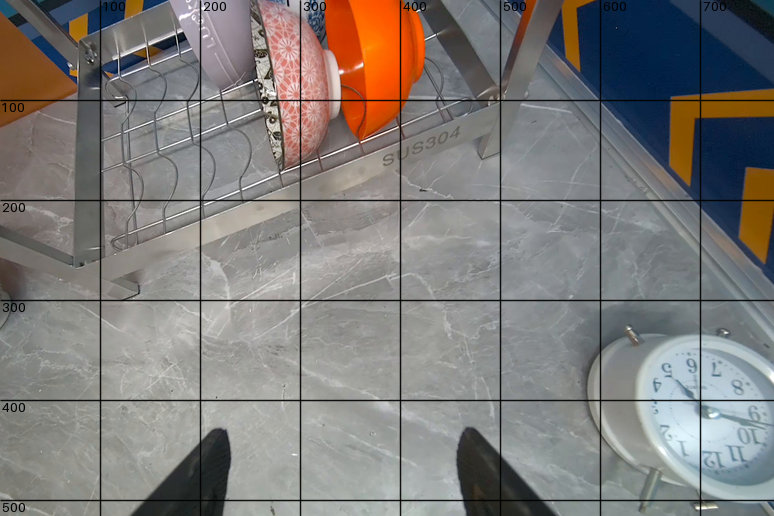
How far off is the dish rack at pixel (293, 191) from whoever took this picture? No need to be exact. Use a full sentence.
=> Relative to the camera, the dish rack at pixel (293, 191) sits at a depth of 245 millimetres.
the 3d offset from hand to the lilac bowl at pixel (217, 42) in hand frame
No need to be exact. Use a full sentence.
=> The three-part move needed to put the fingertips on the lilac bowl at pixel (217, 42) is 115 millimetres to the left, 133 millimetres up and 267 millimetres forward.
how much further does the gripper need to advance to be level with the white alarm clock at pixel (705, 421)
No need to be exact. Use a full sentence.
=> The remaining forward travel before the fingers are even with the white alarm clock at pixel (705, 421) is 61 millimetres.
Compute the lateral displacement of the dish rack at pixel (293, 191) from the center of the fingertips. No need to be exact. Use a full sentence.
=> With respect to the gripper tips, the lateral displacement of the dish rack at pixel (293, 191) is 41 millimetres to the left.
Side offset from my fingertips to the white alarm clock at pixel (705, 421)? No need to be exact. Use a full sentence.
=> The horizontal offset in the image from the tool tip to the white alarm clock at pixel (705, 421) is 205 millimetres to the right.
